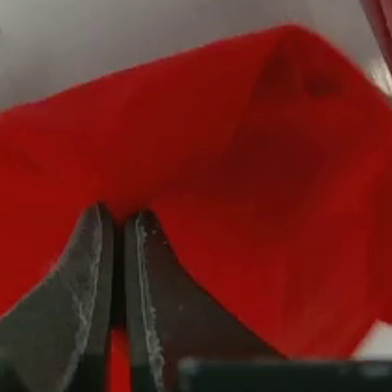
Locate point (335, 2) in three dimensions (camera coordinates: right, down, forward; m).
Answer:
(0.066, -0.091, 0.342)

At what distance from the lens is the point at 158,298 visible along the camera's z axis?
97mm

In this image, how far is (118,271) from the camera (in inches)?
4.47

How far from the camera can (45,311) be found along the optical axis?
9.2cm

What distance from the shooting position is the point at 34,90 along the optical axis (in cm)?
37.5

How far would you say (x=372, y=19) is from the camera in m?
0.340

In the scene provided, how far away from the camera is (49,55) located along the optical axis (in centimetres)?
36.8

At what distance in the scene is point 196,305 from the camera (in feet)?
0.315

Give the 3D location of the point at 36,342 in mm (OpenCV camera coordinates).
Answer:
(-18, 16, 82)

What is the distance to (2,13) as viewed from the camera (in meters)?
0.366

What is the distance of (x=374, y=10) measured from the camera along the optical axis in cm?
33.2

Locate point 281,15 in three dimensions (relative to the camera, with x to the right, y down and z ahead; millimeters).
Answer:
(41, -87, 347)
